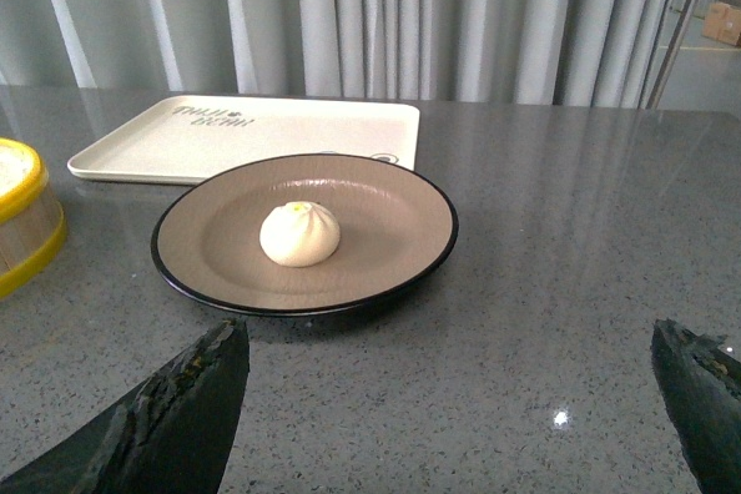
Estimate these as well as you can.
Suppose a robot must pull the yellow-rimmed wooden steamer basket at pixel (31, 215), not push it, so it ends up further off-centre in the image. Which side of the yellow-rimmed wooden steamer basket at pixel (31, 215) should the gripper hold, left or right? -> left
If I flick the yellow-rimmed wooden steamer basket at pixel (31, 215) sideways toward whichever left-or-right border of the image is closest, does it go left or right? -> left
